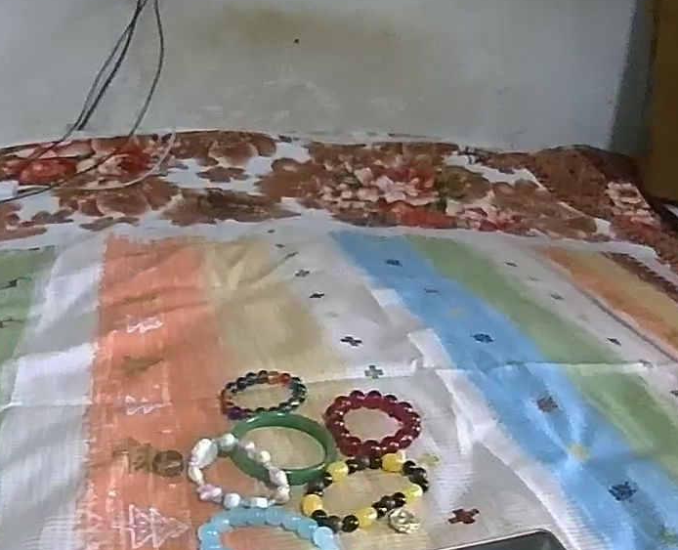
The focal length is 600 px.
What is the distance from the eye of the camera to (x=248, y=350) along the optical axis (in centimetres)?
51.9

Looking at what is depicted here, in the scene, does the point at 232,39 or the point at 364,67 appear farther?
the point at 364,67

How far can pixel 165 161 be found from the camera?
1067 mm

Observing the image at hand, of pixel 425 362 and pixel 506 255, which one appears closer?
pixel 425 362

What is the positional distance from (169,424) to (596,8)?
4.697 ft

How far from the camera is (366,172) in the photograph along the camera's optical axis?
112.5 centimetres

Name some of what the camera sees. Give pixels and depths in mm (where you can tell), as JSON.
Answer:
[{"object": "bed", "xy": [352, 172], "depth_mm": 1117}, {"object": "green bangle", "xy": [282, 447]}]

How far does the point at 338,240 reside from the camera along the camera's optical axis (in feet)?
2.76

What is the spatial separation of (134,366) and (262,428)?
0.14 meters

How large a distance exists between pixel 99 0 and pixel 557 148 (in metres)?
1.02

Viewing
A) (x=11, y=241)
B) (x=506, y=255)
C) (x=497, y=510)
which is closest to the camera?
(x=497, y=510)

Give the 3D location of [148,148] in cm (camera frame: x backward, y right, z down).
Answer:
(-108.8, -34.7, -25.3)

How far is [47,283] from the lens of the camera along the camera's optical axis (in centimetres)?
62.3

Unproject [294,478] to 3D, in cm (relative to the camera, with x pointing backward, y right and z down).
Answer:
(-36.1, -2.7, 12.7)

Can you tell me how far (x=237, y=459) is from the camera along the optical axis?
1.217 feet

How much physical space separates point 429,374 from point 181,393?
8.21 inches

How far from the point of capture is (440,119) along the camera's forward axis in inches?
51.38

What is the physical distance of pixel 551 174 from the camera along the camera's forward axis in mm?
1247
